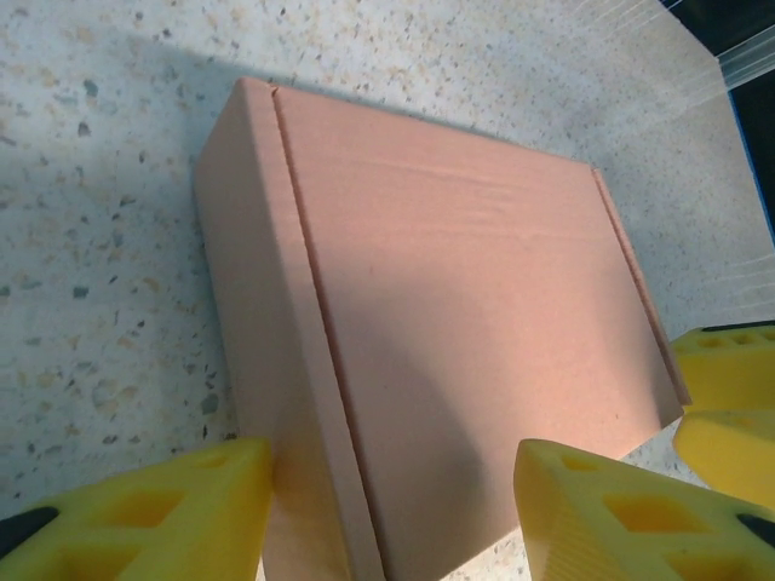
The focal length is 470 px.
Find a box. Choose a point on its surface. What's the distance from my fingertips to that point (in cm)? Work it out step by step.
Where the fingertips would meet: pixel (393, 463), depth ≈ 9.3 cm
Box: pixel (431, 297), depth ≈ 10.6 cm
Ahead = object depth − fingertip depth = 10.6 − 9.3 = 1.3 cm
Right of the fingertips ≈ 0.9 cm
Down from the fingertips ≈ -3.3 cm
Distance = √(ahead² + right² + down²) = √(1.3² + 0.9² + (-3.3)²) = 3.7 cm
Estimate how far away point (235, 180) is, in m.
0.101
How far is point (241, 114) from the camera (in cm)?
9.6
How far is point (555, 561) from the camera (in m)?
0.072
